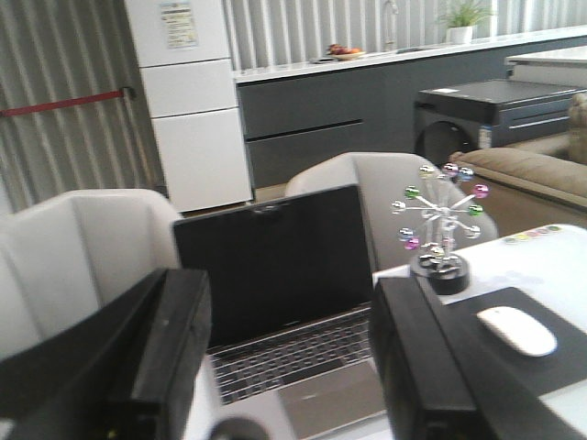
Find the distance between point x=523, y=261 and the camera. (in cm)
84.4 centimetres
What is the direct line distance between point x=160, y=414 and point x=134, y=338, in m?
0.017 metres
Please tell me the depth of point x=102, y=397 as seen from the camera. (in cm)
7.4 centimetres
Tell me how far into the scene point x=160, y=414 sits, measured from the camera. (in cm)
7.5 centimetres
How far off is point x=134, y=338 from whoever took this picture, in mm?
86 millimetres
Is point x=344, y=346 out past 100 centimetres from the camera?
No
